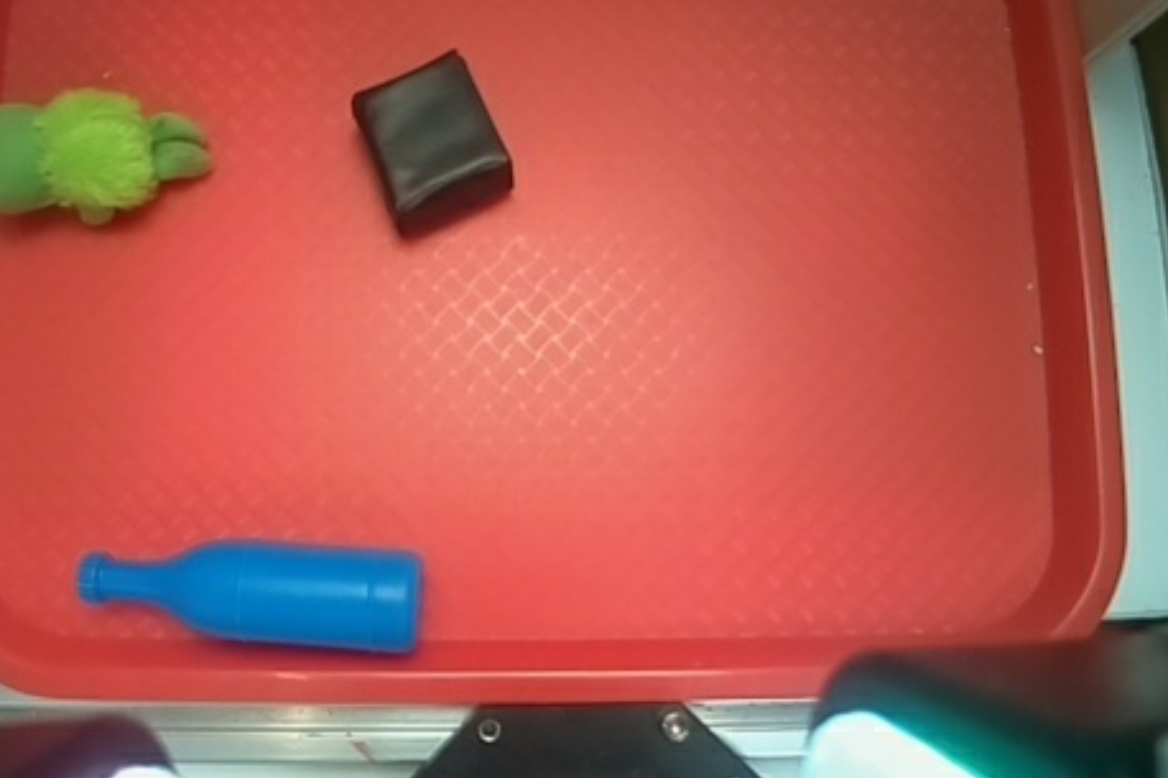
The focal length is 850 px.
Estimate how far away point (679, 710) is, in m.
0.270
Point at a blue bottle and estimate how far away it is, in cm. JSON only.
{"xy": [258, 600], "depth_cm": 25.7}
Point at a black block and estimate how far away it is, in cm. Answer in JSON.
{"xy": [434, 139], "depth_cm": 26.4}
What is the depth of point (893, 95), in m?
0.293
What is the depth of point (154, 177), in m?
0.273
